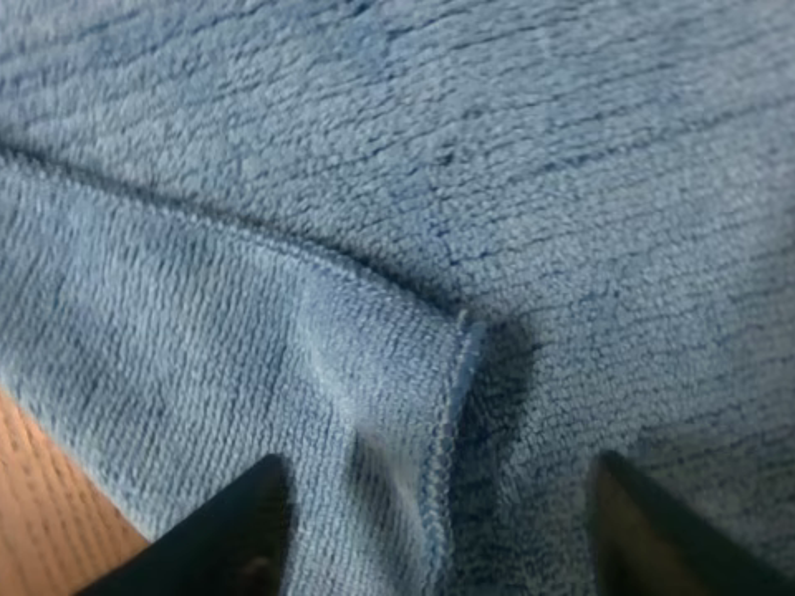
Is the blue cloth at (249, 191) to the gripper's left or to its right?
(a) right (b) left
b
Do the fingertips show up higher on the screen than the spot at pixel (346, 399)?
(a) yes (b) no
b
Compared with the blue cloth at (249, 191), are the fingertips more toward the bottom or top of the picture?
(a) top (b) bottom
b
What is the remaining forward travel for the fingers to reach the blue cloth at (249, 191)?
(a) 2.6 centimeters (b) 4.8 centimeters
b
